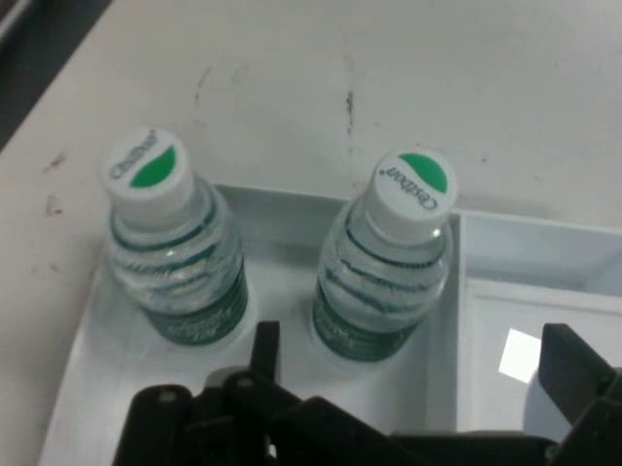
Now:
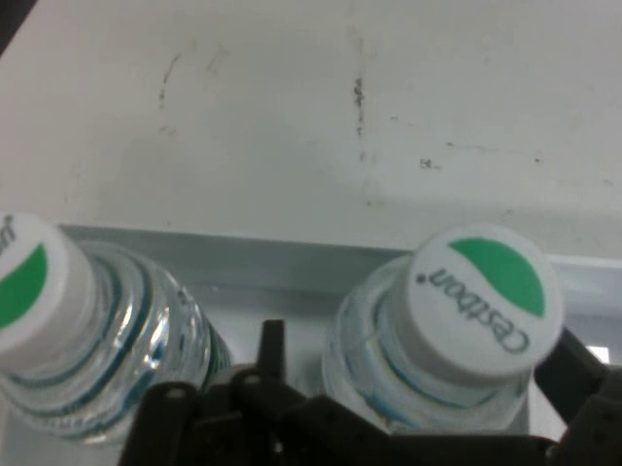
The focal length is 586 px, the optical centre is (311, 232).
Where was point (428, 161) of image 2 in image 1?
hidden
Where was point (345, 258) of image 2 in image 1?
[336, 212]
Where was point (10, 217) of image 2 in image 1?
[153, 131]
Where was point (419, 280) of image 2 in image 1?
[381, 172]
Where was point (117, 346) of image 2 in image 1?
[200, 220]
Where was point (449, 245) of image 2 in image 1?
[398, 156]
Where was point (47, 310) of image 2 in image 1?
[176, 178]
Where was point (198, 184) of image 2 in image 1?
[223, 165]
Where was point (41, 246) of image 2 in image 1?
[172, 147]
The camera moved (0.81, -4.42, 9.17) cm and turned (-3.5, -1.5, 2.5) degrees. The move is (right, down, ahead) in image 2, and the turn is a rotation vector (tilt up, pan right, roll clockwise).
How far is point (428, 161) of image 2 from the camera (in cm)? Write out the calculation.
Same point in image 1: hidden, so can't triangulate
Estimated depth ≈ 33.1 cm
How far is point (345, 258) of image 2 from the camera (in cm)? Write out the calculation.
Same point in image 1: (336, 212)
Lens distortion: small
Corrected for the turn = (336, 212) rotated by (3.5, 1.5, -2.5) degrees = (350, 175)
Shift in y = 175 - 258 = -83 px
Pixels from centre = 175 - 232 = -57 px
Depth = (focal length × move down - pixels from centre × move ahead) / shift = (586 × (-4.42) - (-57) × 9.17) / (-83) = (-2590.12 - (-522.69)) / (-83) = -2067.43 / (-83) = 24.9 cm
